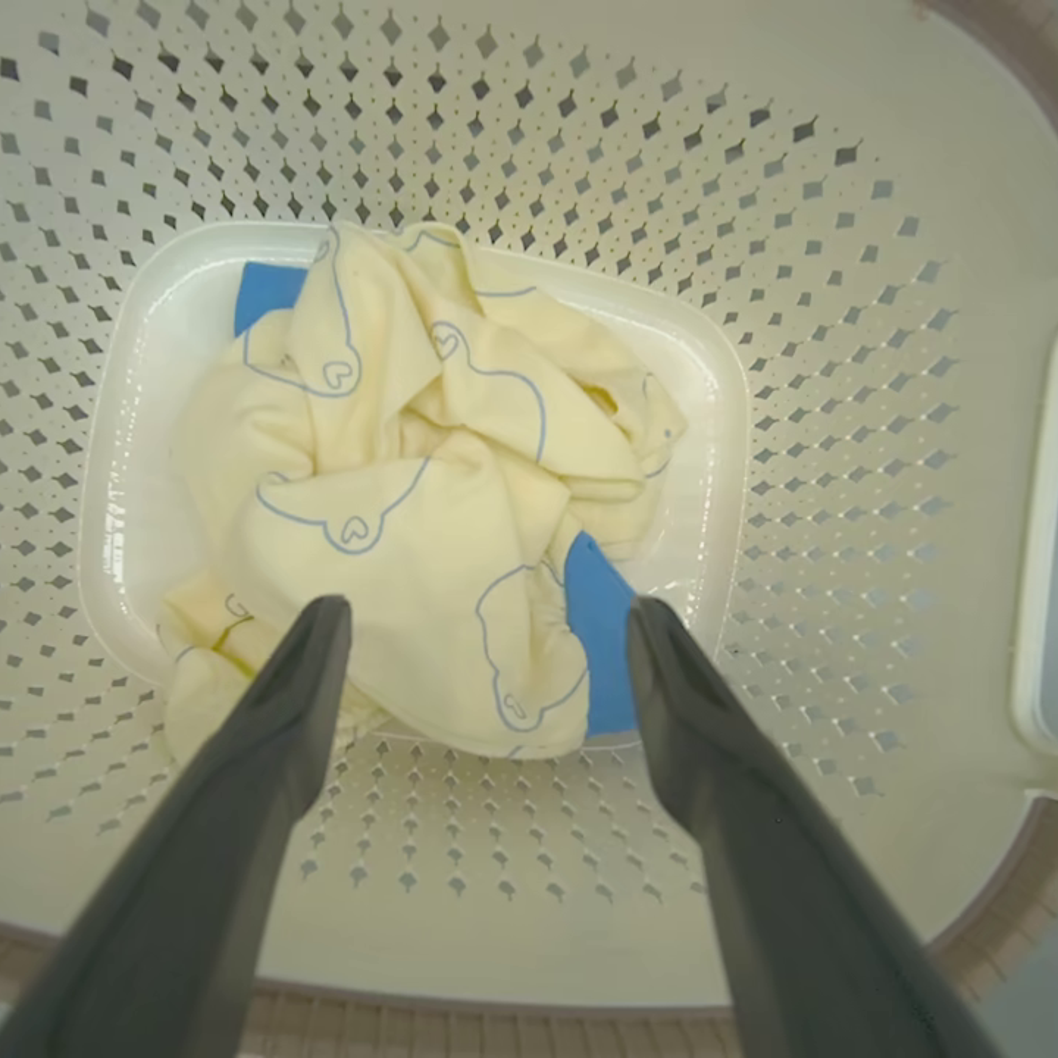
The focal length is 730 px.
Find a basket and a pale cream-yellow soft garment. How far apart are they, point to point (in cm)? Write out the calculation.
Basket: pixel (838, 174), depth ≈ 18.5 cm
Pale cream-yellow soft garment: pixel (426, 428), depth ≈ 22.9 cm
Gap across the image ≈ 12.6 cm
Depth gap = 22.9 − 18.5 = 4.4 cm
Total distance = √(gap across the image² + depth gap²) = √(12.6² + 4.4²) = 13.3 cm
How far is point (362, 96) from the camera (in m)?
0.206
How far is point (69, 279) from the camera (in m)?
0.232
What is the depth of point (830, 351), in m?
0.214
